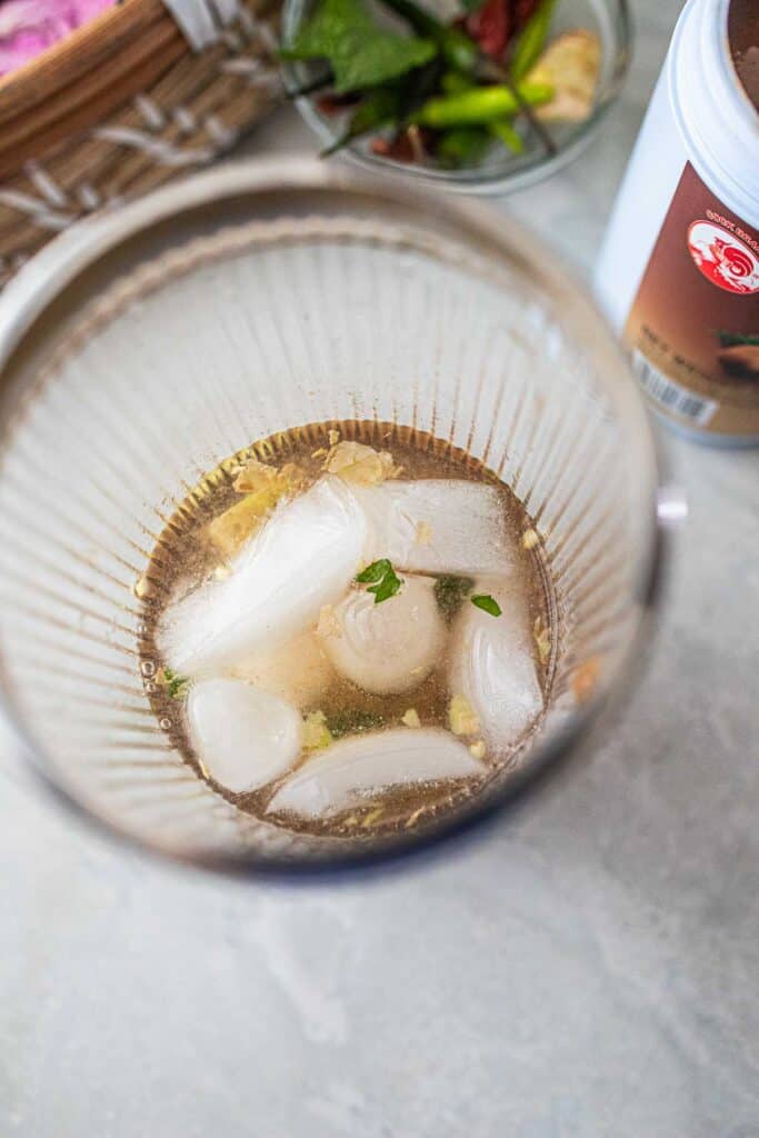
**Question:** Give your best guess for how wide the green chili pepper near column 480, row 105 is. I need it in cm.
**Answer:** approx. 1.0cm

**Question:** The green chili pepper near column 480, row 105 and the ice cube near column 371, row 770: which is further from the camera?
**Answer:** the green chili pepper

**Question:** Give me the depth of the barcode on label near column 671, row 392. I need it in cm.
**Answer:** approx. 40.3cm

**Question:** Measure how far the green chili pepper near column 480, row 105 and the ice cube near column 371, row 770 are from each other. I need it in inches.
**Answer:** approx. 7.1in

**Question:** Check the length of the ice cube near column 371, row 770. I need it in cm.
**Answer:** approx. 4.3cm

